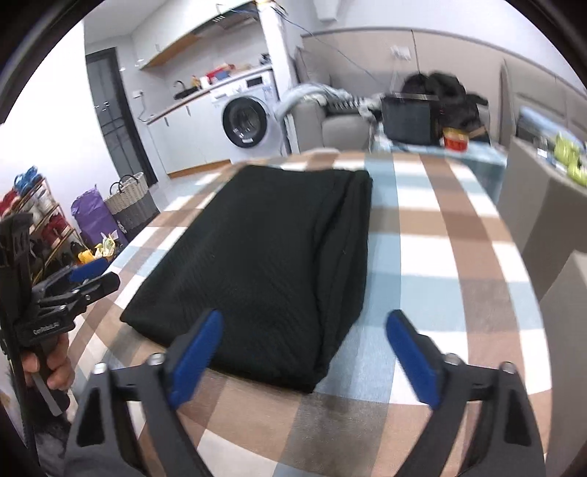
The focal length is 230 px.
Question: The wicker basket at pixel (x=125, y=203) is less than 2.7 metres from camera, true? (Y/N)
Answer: Y

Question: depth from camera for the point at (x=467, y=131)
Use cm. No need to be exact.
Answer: 79 centimetres

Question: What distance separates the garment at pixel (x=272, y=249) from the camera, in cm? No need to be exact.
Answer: 27 centimetres

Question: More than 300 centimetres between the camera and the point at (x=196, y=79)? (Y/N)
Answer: N

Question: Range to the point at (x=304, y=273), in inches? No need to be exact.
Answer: 9 inches

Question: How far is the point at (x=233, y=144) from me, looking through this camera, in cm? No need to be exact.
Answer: 210 centimetres

